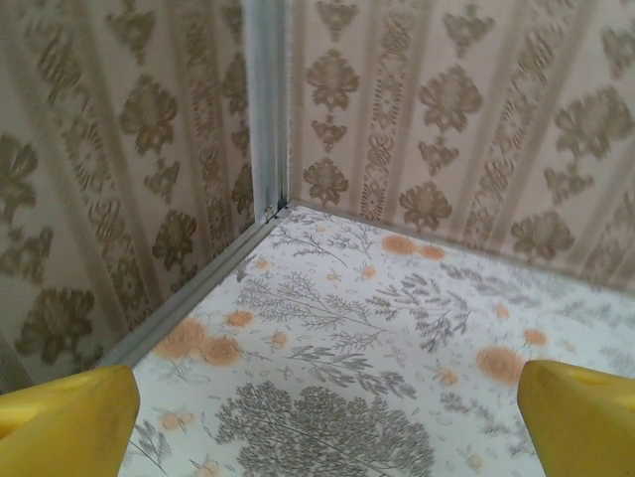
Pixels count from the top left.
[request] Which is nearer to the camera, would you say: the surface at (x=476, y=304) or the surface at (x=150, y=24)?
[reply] surface at (x=150, y=24)
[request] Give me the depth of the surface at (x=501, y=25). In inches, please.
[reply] 14.5
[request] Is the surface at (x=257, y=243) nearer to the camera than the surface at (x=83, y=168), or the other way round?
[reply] surface at (x=83, y=168)
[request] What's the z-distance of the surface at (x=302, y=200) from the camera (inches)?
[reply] 22.9
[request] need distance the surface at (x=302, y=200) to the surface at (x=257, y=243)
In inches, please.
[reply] 5.4
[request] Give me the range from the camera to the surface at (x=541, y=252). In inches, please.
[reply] 18.5
